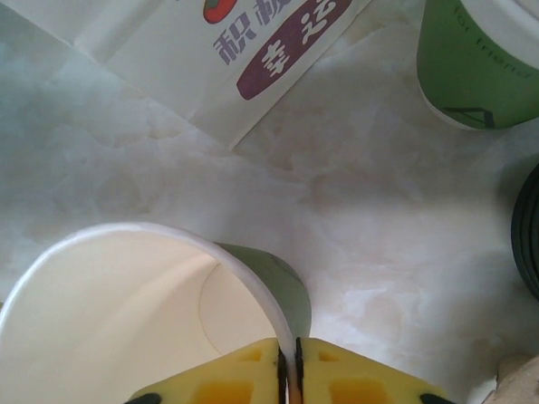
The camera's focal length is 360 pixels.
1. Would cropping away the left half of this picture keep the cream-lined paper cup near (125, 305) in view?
no
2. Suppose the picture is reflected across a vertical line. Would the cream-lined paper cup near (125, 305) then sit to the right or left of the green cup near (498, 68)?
right
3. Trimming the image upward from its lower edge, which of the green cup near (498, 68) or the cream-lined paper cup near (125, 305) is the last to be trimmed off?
the green cup
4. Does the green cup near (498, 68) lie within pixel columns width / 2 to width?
yes
